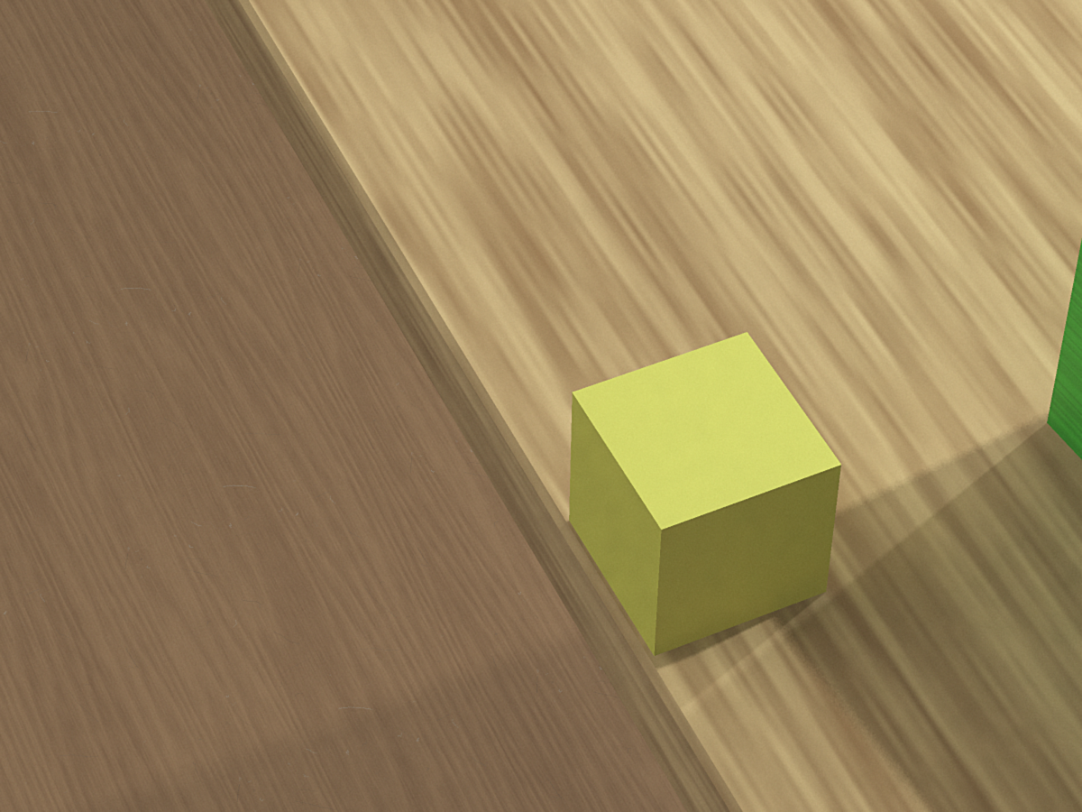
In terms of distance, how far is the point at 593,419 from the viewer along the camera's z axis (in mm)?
762

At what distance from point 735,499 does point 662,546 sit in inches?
0.80

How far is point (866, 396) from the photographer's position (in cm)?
83.3

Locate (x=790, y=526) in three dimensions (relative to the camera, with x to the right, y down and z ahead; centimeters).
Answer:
(6.0, 2.9, 76.2)

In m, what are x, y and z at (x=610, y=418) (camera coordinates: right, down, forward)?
(0.017, 0.003, 0.763)

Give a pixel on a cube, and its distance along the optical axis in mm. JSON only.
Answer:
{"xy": [701, 492], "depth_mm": 747}

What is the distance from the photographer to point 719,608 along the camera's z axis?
77.3 cm

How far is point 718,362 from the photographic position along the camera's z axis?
2.544 feet

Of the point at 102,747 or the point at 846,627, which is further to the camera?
the point at 102,747

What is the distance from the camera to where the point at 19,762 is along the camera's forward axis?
1.829m

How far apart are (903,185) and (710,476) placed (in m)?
0.169

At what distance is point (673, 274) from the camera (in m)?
0.863

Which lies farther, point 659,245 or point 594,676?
point 594,676

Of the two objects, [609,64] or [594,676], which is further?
[594,676]

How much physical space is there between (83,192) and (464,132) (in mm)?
1281

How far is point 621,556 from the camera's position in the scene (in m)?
0.773

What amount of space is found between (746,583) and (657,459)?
0.041 meters

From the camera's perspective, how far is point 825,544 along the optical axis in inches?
30.47
